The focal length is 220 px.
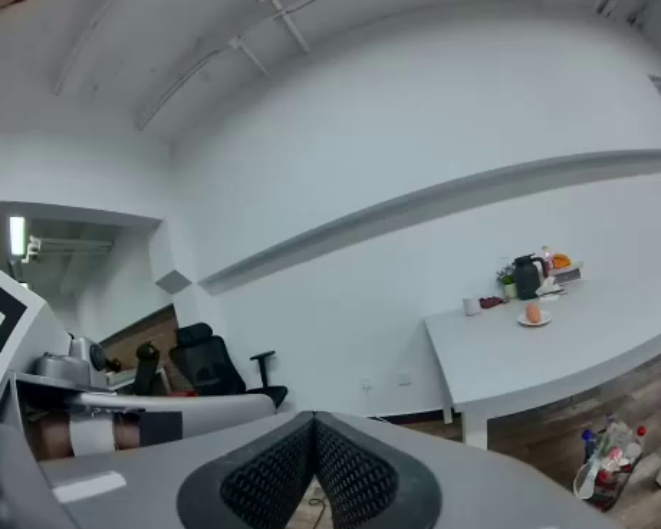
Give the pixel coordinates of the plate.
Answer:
[523, 321]

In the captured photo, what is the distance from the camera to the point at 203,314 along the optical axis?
1.63 meters

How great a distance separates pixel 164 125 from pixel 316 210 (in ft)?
6.24

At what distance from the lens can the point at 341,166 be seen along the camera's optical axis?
1.34m

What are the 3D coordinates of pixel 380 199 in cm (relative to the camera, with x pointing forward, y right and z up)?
(125.1, 28.7, 38.2)

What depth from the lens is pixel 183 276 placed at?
1.59 m

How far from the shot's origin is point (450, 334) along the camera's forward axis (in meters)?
0.80

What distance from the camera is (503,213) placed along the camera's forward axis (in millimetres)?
1141

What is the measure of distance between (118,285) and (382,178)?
356.6cm

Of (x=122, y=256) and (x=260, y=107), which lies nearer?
(x=260, y=107)

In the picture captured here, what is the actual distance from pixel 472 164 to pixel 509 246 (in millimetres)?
521

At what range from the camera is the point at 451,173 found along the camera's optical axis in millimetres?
1124

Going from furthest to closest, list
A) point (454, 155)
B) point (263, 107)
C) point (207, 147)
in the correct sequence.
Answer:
1. point (207, 147)
2. point (263, 107)
3. point (454, 155)

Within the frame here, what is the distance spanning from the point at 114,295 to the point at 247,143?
3.01 meters

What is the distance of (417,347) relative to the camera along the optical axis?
1254 mm

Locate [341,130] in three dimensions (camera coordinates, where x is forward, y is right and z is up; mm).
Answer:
(1351, 77, 885)

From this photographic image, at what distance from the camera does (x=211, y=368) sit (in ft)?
4.72

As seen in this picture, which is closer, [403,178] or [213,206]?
[403,178]
